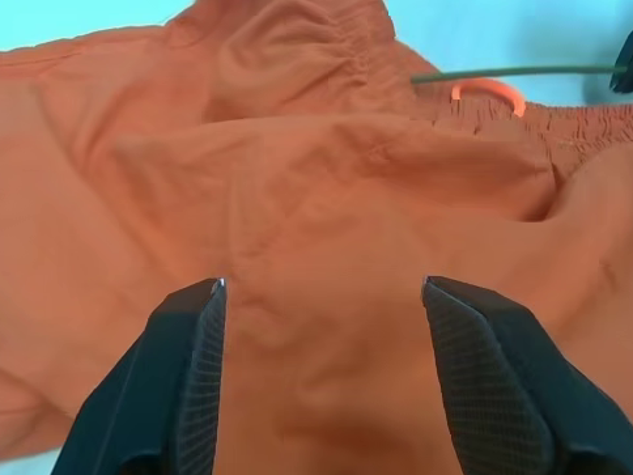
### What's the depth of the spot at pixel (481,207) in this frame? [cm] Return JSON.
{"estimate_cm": 20.3}

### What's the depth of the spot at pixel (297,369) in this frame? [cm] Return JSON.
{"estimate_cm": 14.0}

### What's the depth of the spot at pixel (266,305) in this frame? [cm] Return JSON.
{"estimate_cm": 16.1}

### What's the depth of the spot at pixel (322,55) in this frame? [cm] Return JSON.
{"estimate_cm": 25.8}

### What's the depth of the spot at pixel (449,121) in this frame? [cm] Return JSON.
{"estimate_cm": 24.2}

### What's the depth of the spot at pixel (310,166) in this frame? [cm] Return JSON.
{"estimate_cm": 19.1}

